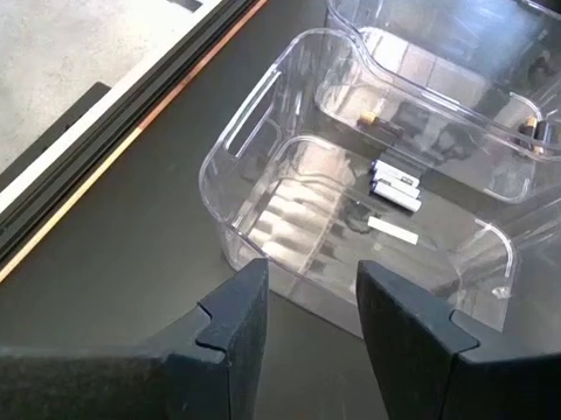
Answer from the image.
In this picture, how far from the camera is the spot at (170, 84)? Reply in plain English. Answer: It's about 0.351 m away.
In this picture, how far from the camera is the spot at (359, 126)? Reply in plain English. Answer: It's about 0.351 m away.
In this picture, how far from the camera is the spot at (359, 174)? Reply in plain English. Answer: It's about 0.332 m away.
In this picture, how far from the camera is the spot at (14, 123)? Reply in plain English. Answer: It's about 1.232 m away.
